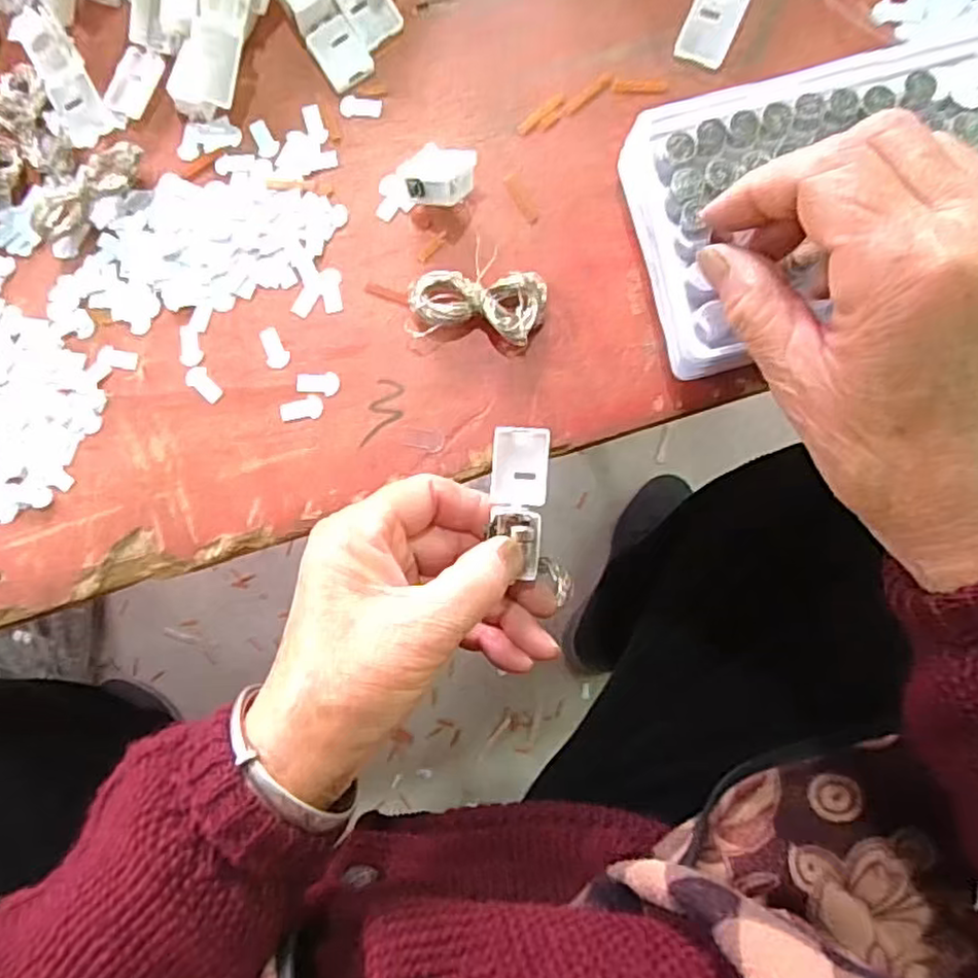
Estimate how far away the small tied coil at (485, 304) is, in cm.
27.3
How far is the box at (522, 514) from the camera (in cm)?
24.9
